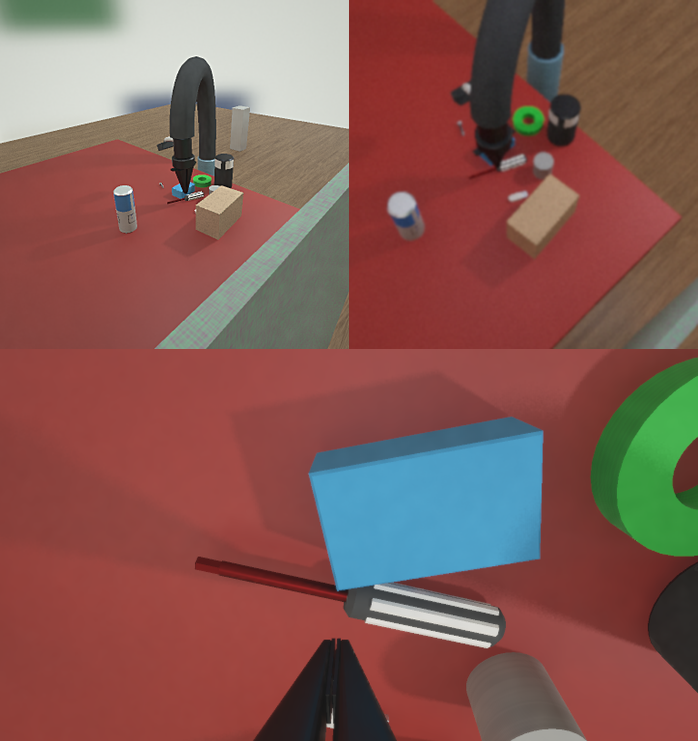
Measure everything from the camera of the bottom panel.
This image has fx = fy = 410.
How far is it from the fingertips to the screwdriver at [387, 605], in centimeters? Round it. ~3 cm
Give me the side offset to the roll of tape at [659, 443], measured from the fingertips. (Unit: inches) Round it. 4 in right
